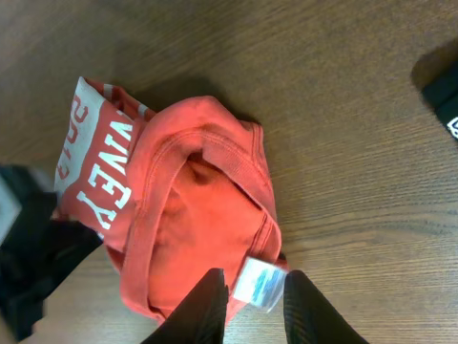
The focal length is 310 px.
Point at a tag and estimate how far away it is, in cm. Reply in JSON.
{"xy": [260, 287], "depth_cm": 23.8}
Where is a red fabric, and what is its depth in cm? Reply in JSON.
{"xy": [192, 223], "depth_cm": 22.6}
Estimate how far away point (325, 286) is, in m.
0.261
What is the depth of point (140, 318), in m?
0.373
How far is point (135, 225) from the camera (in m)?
0.231
